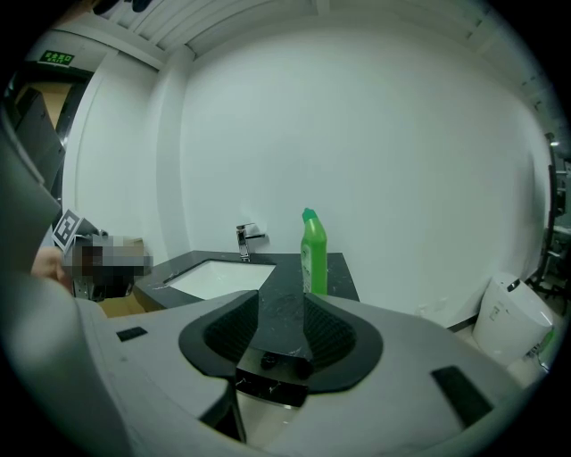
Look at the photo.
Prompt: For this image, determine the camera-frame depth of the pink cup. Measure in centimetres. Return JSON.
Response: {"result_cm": null}

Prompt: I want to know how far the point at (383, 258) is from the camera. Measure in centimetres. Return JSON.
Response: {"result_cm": 56.7}

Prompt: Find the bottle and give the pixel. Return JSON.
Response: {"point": [312, 253]}

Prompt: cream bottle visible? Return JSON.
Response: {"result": false}

